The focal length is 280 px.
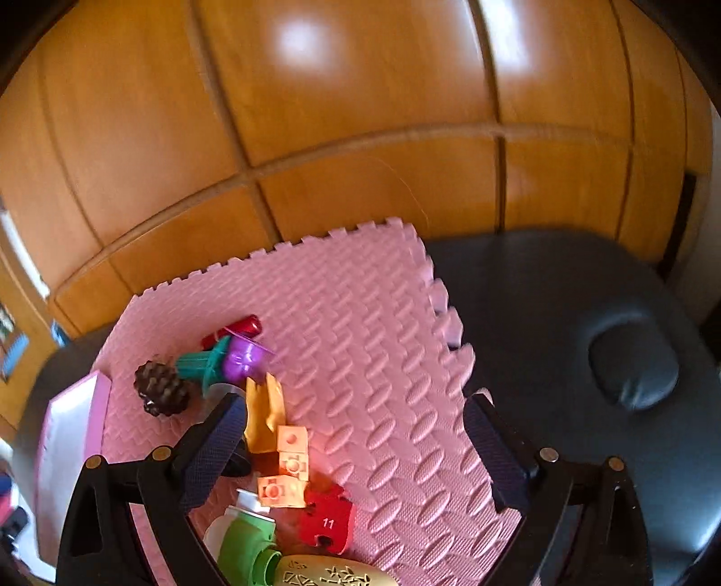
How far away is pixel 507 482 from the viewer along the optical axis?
0.208 feet

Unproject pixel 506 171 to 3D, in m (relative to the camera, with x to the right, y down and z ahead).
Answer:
(0.247, -0.235, 0.360)

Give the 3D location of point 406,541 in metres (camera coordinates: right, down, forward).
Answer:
(0.033, 0.145, 0.131)

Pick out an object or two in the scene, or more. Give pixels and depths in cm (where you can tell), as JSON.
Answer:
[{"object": "dark oval bump", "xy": [633, 365]}, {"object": "black table", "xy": [563, 315], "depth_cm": 25.1}]

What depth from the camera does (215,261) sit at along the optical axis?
1.484 ft

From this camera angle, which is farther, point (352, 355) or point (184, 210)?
point (184, 210)

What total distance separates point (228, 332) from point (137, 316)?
30.3 cm

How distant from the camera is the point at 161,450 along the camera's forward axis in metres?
0.063

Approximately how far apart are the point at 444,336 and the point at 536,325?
10.6 cm

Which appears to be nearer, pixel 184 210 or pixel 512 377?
pixel 512 377

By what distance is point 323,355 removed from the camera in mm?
258

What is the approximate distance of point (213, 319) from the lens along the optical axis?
0.336 meters

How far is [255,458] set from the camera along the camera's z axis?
0.192m

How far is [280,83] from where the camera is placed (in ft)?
0.872

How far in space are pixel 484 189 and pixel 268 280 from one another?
0.367 metres

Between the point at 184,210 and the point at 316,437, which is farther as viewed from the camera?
the point at 184,210

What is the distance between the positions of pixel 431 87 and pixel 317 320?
1.161 feet

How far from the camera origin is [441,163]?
36.0 centimetres
